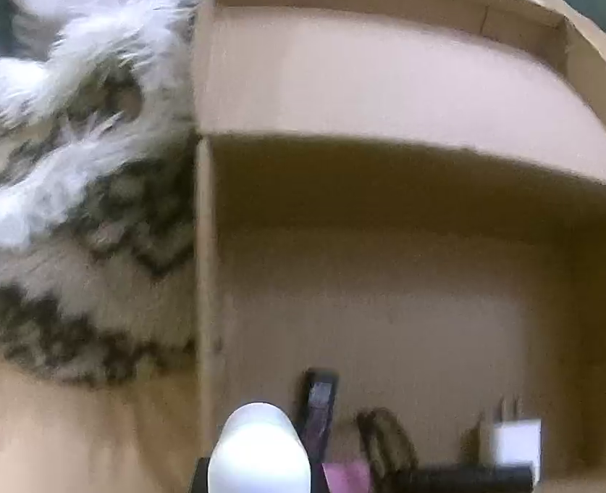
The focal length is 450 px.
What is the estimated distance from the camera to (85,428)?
234 millimetres

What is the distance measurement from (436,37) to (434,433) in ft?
0.89

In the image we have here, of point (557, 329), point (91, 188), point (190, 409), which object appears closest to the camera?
point (91, 188)

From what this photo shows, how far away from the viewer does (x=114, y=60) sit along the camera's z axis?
0.701 feet

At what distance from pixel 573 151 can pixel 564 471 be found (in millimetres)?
216

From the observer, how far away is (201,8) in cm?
20.8

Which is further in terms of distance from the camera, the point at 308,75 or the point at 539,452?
the point at 539,452

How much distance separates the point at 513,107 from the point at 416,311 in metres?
0.15

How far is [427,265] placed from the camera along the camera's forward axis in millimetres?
294

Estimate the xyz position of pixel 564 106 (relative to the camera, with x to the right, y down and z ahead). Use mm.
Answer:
(183, -109, 268)

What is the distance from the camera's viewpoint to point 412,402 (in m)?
0.26

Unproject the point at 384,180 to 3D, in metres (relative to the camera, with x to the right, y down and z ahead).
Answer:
(0.043, -0.035, 0.233)

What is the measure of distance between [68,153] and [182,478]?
199 mm

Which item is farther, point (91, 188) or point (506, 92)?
point (506, 92)

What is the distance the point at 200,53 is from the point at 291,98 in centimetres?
4.9

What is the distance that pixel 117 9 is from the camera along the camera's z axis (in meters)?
0.21

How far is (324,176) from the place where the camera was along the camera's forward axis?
0.741ft

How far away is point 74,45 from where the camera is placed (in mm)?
213

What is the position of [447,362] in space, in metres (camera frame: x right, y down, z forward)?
(0.095, 0.071, 0.273)

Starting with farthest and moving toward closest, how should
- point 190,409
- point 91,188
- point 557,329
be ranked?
point 557,329 > point 190,409 > point 91,188

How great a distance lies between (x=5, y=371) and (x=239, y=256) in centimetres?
18.3

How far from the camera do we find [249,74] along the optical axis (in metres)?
0.22

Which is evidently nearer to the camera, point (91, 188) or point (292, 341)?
point (91, 188)
